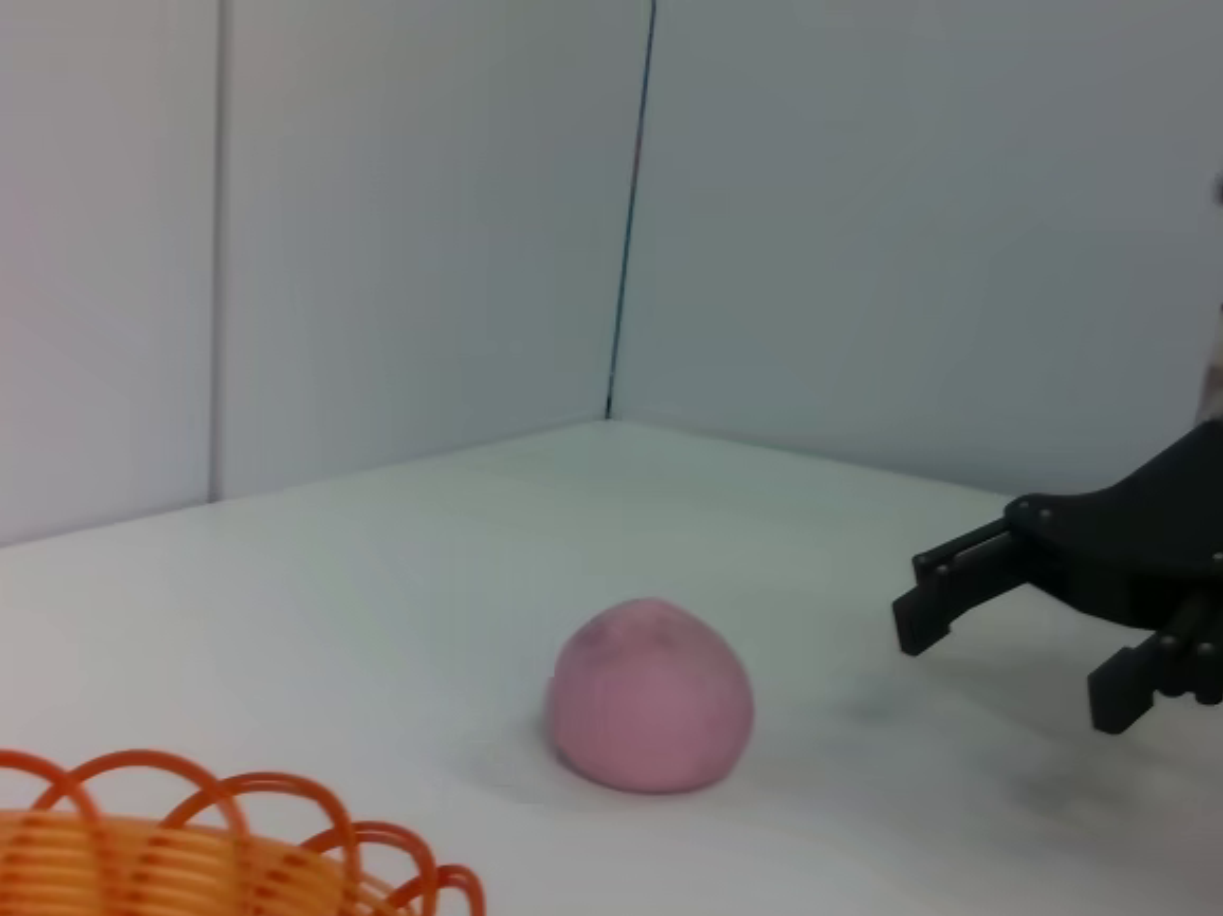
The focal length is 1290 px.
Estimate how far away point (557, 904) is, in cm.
31.6
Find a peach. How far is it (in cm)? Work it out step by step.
Location: (650, 694)
Edge pixels: (555, 669), (751, 729)
Size in pixels = √((751 − 555)² + (729 − 669)²) = 205 px
Real size ≈ 6.0 cm
Depth = focal length × real size ÷ size in pixels = 1290 × 6.0 ÷ 205 = 37.8 cm
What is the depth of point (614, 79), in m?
0.784
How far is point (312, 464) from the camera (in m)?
0.658
